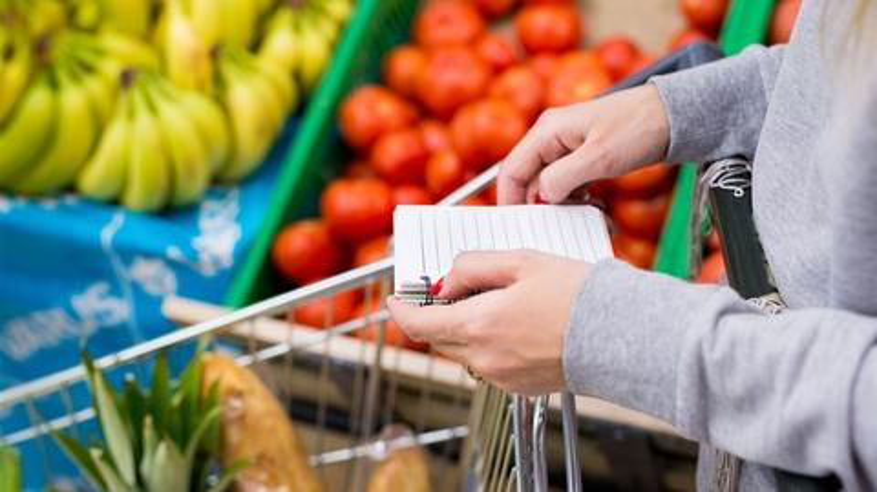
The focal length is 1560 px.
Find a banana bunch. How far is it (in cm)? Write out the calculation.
Pixel: (158, 147)
Opposite edges: (88, 196), (214, 101)
Size in the image = sqrt((214 - 88)^2 + (196 - 101)^2) = 158 px
True size: about 17.4 cm
Distance from the camera = focal length * true size / size in the image = 1560 * 17.4 / 158 = 171.8 cm
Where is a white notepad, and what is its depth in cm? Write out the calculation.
Pixel: (490, 233)
Opposite edges: (393, 244), (605, 225)
Size in the image = sqrt((605 - 393)^2 + (244 - 225)^2) = 213 px
True size: about 14.3 cm
Distance from the camera = focal length * true size / size in the image = 1560 * 14.3 / 213 = 104.7 cm
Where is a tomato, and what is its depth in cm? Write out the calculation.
Pixel: (373, 116)
Opposite edges: (340, 127), (410, 105)
Size in the image = sqrt((410 - 340)^2 + (127 - 105)^2) = 73 px
True size: about 8.3 cm
Distance from the camera = focal length * true size / size in the image = 1560 * 8.3 / 73 = 177.4 cm
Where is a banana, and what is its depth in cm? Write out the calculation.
Pixel: (145, 161)
Opposite edges: (139, 81), (148, 211)
Size in the image = sqrt((148 - 139)^2 + (211 - 81)^2) = 130 px
True size: about 14.1 cm
Distance from the camera = focal length * true size / size in the image = 1560 * 14.1 / 130 = 169.2 cm
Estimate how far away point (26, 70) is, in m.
1.704
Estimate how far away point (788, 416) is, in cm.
88.0
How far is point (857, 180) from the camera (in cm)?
88.0
